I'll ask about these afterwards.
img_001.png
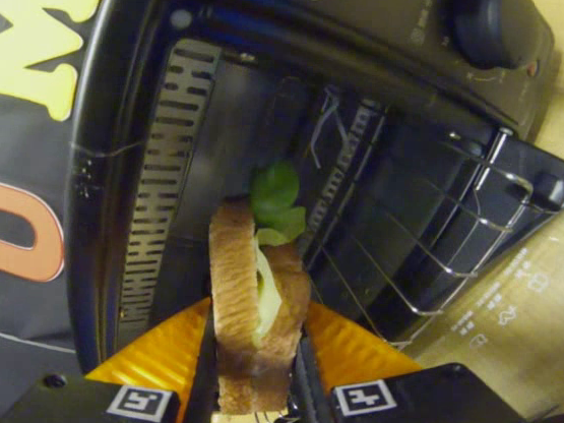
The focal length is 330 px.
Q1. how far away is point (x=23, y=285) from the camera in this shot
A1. roughly 58.5 cm

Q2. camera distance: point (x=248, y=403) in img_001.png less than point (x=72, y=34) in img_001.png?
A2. yes

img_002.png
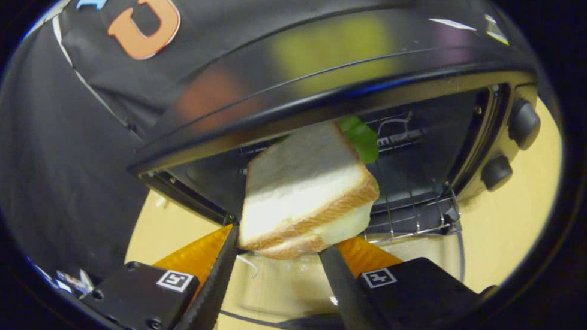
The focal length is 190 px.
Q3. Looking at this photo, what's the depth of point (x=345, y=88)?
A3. roughly 6.8 cm

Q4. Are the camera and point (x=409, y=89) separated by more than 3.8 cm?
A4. yes

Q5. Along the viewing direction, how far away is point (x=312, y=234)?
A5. roughly 11.1 cm

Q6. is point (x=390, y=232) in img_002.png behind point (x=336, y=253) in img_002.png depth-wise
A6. yes

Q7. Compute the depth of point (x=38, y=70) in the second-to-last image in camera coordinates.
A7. roughly 42.3 cm

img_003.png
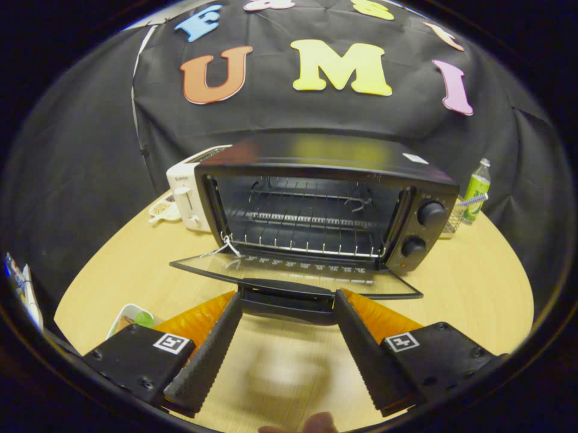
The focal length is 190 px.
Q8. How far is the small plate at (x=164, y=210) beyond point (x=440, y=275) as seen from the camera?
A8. roughly 18.8 cm

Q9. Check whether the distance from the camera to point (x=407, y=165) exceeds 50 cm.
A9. no

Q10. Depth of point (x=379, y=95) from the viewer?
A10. roughly 49.4 cm

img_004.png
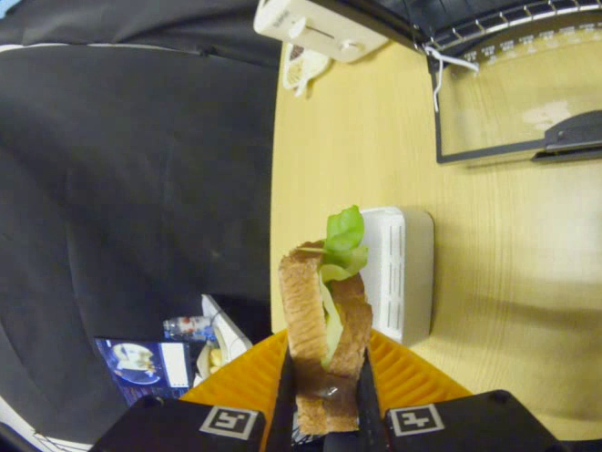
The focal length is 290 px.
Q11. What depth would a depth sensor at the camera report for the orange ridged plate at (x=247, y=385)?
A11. roughly 8.9 cm

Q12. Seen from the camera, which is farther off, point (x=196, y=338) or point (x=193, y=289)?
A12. point (x=193, y=289)

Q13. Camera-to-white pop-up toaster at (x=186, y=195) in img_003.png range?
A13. roughly 34.6 cm

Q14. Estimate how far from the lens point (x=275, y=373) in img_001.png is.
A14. roughly 10.9 cm

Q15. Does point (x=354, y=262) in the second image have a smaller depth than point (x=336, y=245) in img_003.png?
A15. yes

